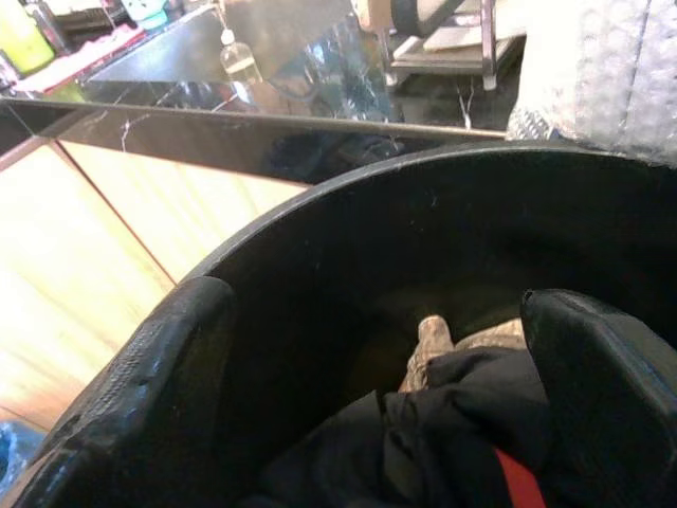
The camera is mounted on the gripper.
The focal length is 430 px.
1. Can you tell if the point at [431, 274] is more than 0.2 m away from the camera? Write 1 for yes and 0 for no.
1
2. Give the depth of the dark garment at [444, 434] relative to the camera. (in m)
0.223
3. I want to know how far the point at [427, 97] is from the camera. (in m)
0.417
4. Quick sanity check: the point at [295, 272] more than 0.1 m out from the camera? Write 1 for yes and 0 for no.
1
5. Roughly how far is the point at [427, 97] from the dark garment at [444, 434] in the actual scene (m)?
0.314
6. Estimate the camera's range to the point at [415, 282]. (in m)
0.280
7. What distance is the point at [117, 279] from the camera at (m)?
1.032
